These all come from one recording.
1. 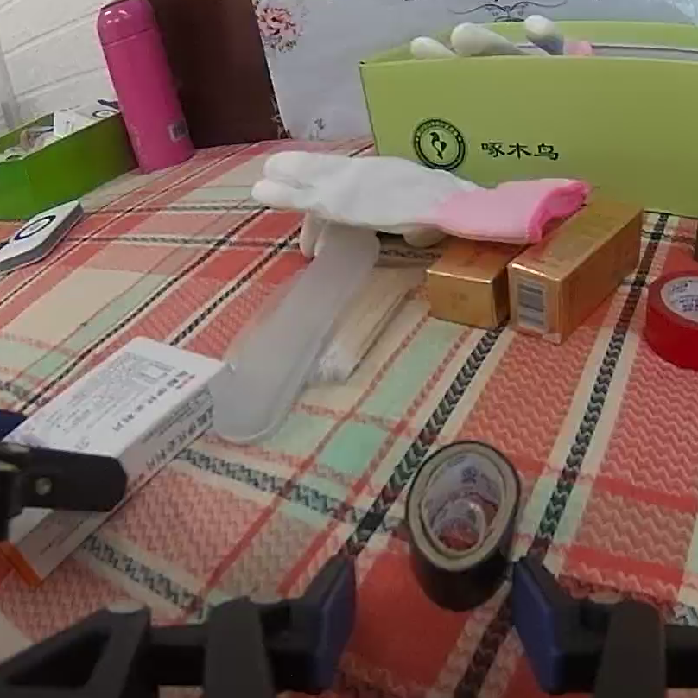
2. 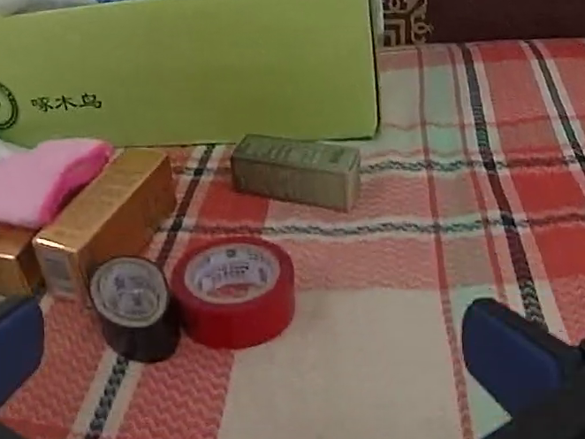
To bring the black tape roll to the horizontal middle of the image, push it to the right.
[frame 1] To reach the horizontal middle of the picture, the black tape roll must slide left.
